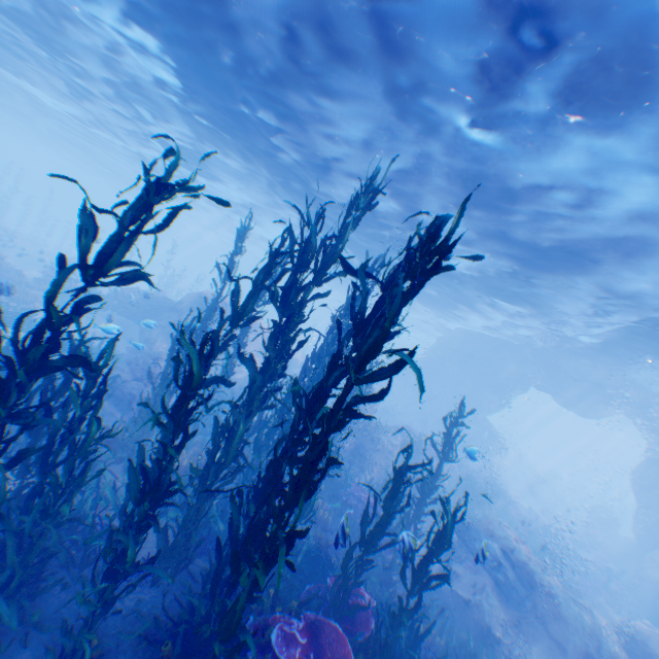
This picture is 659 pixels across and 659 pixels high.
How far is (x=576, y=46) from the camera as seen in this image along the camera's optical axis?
589 centimetres

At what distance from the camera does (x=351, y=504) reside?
1221 cm

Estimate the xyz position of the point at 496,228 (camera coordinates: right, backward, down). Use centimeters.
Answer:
(650, -1280, -394)

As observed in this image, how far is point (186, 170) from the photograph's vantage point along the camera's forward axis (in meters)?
25.4

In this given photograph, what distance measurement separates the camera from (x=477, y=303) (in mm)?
23391

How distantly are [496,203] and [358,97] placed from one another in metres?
5.73

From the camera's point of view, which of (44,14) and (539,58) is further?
(44,14)

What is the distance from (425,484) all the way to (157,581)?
6818 mm

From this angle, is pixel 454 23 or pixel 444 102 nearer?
pixel 454 23

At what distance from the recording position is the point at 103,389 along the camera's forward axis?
16.7ft

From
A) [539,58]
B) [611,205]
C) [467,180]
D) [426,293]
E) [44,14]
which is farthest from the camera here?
[426,293]

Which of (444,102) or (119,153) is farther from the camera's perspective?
(119,153)

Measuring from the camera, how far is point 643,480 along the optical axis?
24453 mm

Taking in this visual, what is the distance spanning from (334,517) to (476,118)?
13079mm

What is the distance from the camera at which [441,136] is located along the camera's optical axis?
952cm

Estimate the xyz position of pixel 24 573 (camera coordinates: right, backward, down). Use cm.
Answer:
(-442, -477, 352)

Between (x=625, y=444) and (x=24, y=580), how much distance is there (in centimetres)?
9876

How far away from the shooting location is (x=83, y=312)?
4309 mm

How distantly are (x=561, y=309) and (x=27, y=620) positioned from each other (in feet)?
71.1

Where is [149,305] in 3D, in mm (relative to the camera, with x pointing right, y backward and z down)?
(-11392, -20891, -1534)

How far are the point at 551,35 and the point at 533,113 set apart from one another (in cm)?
178

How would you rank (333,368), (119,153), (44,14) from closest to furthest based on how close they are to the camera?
(333,368), (44,14), (119,153)

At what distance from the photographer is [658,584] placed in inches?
752
